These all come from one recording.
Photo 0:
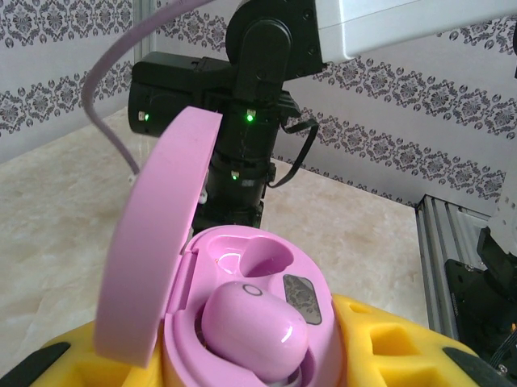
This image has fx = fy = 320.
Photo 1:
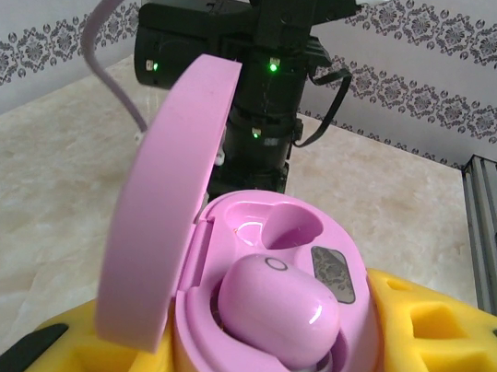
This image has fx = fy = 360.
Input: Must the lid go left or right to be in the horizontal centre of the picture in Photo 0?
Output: right
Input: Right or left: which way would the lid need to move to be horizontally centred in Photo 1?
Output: right
